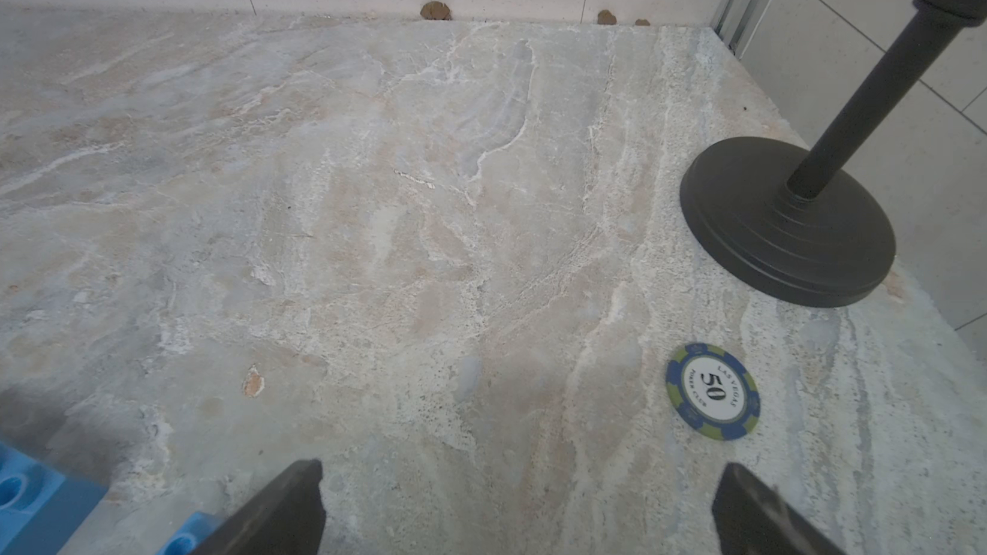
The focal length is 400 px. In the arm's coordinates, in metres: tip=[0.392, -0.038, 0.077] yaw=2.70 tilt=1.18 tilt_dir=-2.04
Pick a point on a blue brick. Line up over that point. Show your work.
Blue brick: pixel (53, 498)
Going straight down, the gripper lands at: (502, 529)
Offset right in the picture ~ -0.138 m
Offset up in the picture ~ 0.002 m
Picture right, in the arm's axes = (cos(yaw), sin(yaw)) = (cos(2.70), sin(2.70)) = (-0.904, 0.427)
Picture up, in the arm's axes = (-sin(yaw), cos(yaw)) = (-0.427, -0.904)
Move = offset right * picture right + offset up * picture up = -0.138 * (-0.904, 0.427) + 0.002 * (-0.427, -0.904) = (0.124, -0.061) m
Target = tip + move = (0.392, -0.038) + (0.124, -0.061) = (0.516, -0.099) m
Length of the move = sqrt(0.124**2 + (-0.061)**2) = 0.138 m
Lined up before moving (within 0.02 m)? 0.138 >= 0.02, so no
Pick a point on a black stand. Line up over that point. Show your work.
Black stand: pixel (784, 219)
Going straight down, the gripper lands at: (502, 529)
Offset right in the picture ~ 0.151 m
Offset up in the picture ~ 0.133 m
Picture right, in the arm's axes = (cos(yaw), sin(yaw)) = (cos(2.70), sin(2.70)) = (-0.904, 0.427)
Picture up, in the arm's axes = (-sin(yaw), cos(yaw)) = (-0.427, -0.904)
Move = offset right * picture right + offset up * picture up = 0.151 * (-0.904, 0.427) + 0.133 * (-0.427, -0.904) = (-0.193, -0.056) m
Target = tip + move = (0.392, -0.038) + (-0.193, -0.056) = (0.199, -0.094) m
Length of the move = sqrt((-0.193)**2 + (-0.056)**2) = 0.201 m
Lined up before moving (within 0.02 m)? 0.201 >= 0.02, so no
